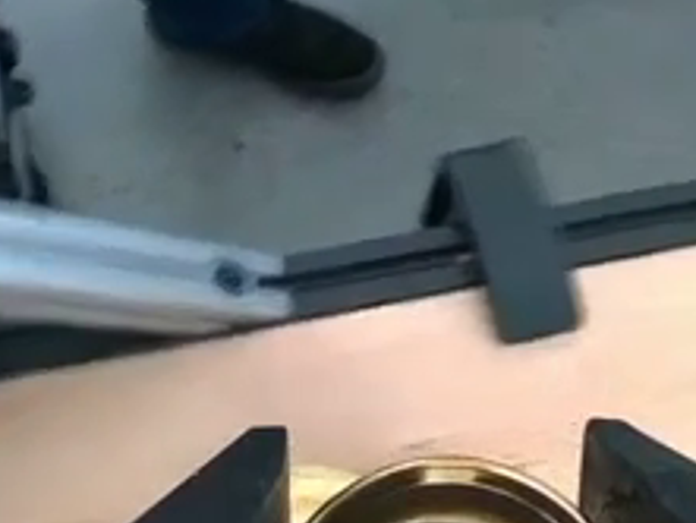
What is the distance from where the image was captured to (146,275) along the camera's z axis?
27.3 centimetres

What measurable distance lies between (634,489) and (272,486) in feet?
0.103

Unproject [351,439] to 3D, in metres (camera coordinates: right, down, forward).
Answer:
(0.001, 0.051, 0.293)

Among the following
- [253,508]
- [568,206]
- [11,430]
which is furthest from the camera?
[568,206]

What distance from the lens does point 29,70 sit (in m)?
1.251

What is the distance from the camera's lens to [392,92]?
1.253 metres

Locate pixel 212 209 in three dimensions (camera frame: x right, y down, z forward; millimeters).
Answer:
(-158, -60, 1192)

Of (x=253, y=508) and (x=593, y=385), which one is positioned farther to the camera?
(x=593, y=385)

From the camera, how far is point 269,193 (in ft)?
3.944

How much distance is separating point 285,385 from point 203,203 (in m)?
0.915

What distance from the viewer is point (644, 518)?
8.5cm

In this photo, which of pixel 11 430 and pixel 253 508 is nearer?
pixel 253 508

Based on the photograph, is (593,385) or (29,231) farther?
(593,385)

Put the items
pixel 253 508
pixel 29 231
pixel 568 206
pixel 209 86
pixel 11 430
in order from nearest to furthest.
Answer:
1. pixel 253 508
2. pixel 29 231
3. pixel 11 430
4. pixel 568 206
5. pixel 209 86

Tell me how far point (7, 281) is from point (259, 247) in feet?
3.110

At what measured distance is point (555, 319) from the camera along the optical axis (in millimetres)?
297

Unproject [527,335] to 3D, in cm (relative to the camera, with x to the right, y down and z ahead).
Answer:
(5.2, 2.2, 29.8)

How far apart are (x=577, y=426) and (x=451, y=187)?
0.264ft

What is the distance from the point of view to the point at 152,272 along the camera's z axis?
10.80 inches

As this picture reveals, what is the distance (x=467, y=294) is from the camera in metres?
0.309

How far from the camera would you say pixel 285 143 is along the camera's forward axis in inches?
48.21

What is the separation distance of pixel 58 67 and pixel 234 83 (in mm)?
217

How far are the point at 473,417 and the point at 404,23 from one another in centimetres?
105.2
